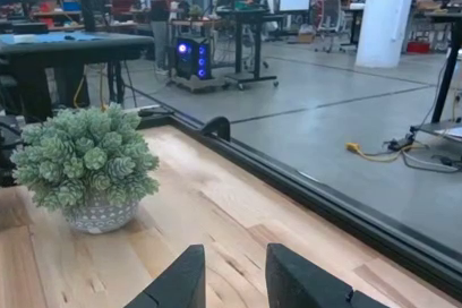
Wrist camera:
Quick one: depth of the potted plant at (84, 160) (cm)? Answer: Estimated at 35.5 centimeters.
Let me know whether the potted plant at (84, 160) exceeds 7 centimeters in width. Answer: Yep
